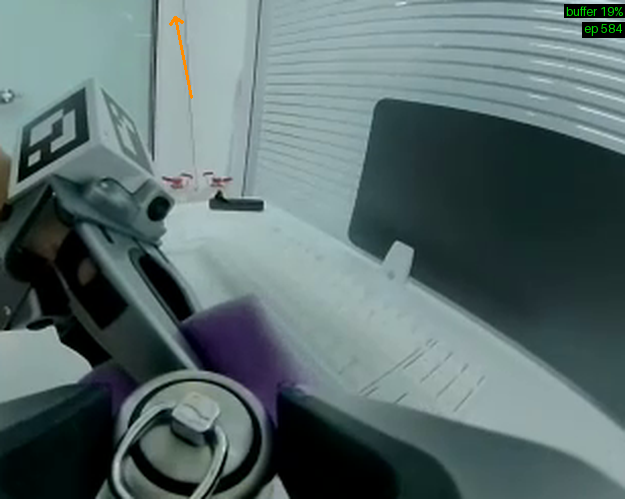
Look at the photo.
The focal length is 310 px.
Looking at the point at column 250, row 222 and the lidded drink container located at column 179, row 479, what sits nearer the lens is the lidded drink container located at column 179, row 479.
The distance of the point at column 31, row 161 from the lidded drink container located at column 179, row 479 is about 16.6 cm.
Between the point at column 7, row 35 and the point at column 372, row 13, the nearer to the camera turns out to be the point at column 372, row 13.
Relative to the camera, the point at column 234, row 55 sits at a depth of 170.2 cm.
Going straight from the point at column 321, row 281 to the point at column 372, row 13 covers 44.4 cm.
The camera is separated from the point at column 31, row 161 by 11.2 cm.
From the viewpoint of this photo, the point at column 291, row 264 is 45.3 cm away.
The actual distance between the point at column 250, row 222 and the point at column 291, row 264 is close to 18.2 cm.
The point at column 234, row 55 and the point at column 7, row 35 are 131.2 cm apart.
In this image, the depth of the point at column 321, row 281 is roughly 41.1 cm.
